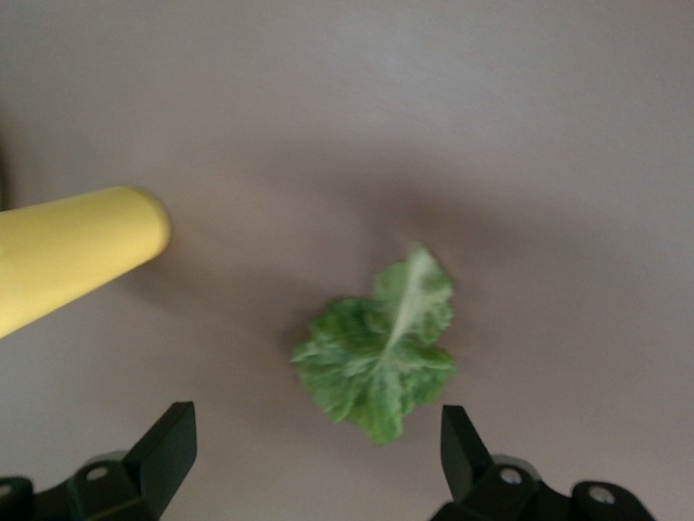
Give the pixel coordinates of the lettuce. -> <380, 352>
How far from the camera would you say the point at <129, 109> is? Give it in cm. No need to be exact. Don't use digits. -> thirty-one centimetres
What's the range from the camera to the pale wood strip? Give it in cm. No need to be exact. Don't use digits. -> pale wood strip not found
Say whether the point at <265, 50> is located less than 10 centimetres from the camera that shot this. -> no
